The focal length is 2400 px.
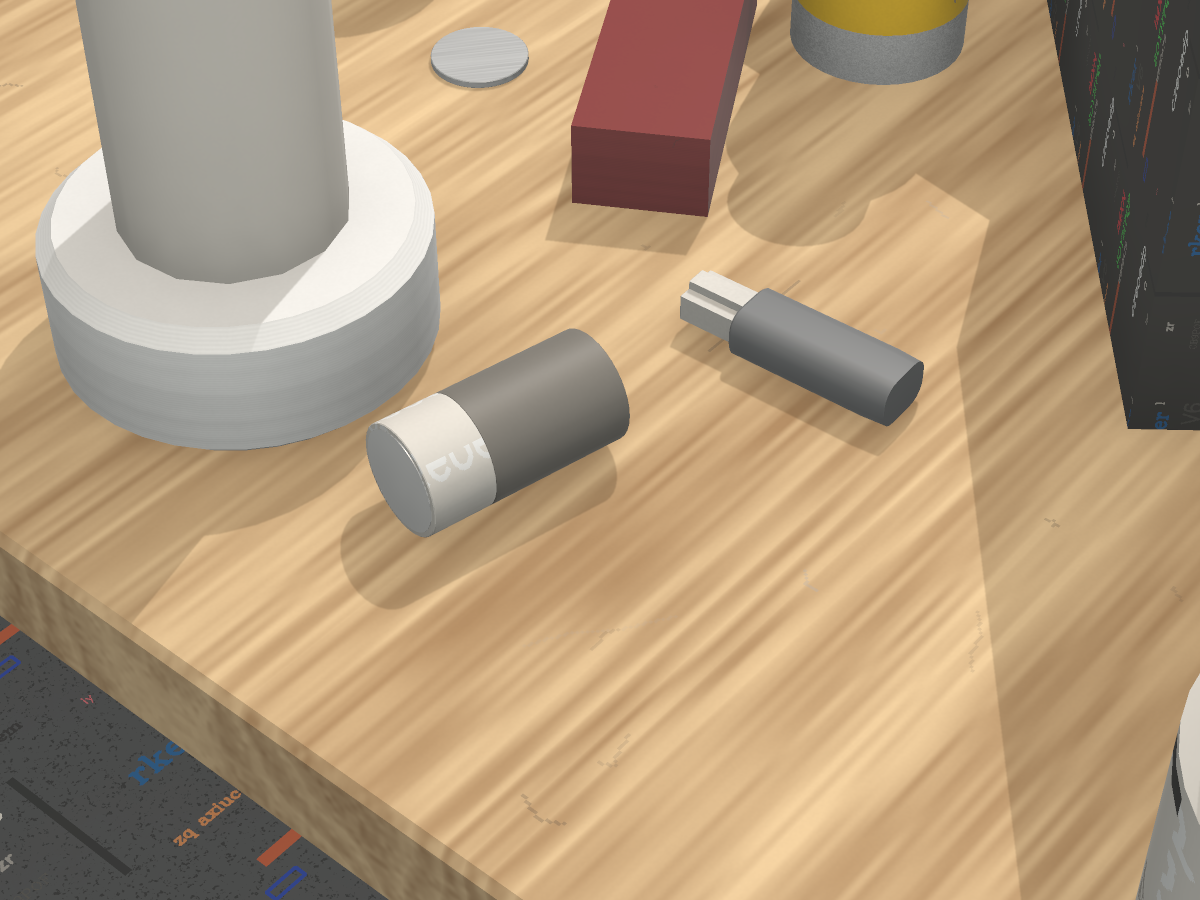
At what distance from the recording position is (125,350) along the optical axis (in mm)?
498

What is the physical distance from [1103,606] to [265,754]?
17.0cm

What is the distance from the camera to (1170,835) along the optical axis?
325 millimetres

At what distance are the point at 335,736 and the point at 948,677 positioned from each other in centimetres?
12.0

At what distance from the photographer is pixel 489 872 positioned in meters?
0.436

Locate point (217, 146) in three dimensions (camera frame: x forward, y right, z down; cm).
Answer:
(48.0, -7.7, -6.1)

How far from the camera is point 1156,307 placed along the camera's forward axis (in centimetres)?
49.7

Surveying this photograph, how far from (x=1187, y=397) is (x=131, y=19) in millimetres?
234

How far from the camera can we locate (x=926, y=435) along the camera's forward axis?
0.521 m

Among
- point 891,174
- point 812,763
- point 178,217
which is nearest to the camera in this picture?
point 812,763

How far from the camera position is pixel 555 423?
49.5 cm

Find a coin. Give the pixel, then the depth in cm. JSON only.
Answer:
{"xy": [479, 57], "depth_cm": 62.2}

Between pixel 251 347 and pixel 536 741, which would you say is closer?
pixel 536 741

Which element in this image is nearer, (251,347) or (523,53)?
(251,347)

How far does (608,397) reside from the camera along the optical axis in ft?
1.642

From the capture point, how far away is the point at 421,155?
59.5cm

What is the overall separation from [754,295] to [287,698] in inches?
5.69

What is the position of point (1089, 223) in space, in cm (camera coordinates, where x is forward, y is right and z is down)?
(57.2, 11.7, -5.4)
